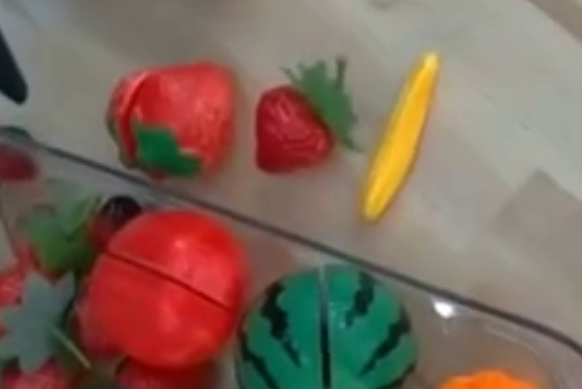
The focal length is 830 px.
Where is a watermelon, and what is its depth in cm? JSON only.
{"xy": [331, 354], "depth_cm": 26.1}
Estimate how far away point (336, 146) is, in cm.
32.3
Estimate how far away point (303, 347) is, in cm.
26.2
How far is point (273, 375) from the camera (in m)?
0.265
